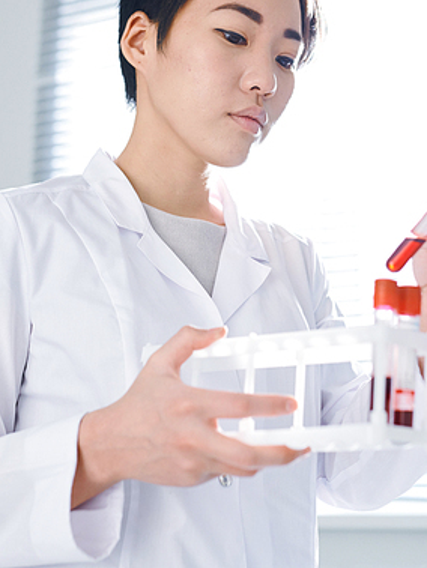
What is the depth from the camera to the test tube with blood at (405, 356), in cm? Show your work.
Edges: (410, 286), (401, 426)
True size parallel to the image plane ~ 9.1 cm
Size in the image = sqrt((410 - 401)**2 + (426 - 286)**2) = 140 px
Focal length ~ 910 px
Distance from the camera = focal length * true size / size in the image = 910 * 9.1 / 140 = 59.1 cm
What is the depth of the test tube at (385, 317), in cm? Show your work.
Edges: (392, 279), (387, 421)
True size parallel to the image plane ~ 9.0 cm
Size in the image = sqrt((392 - 387)**2 + (421 - 279)**2) = 142 px
Distance from the camera = focal length * true size / size in the image = 910 * 9.0 / 142 = 57.7 cm
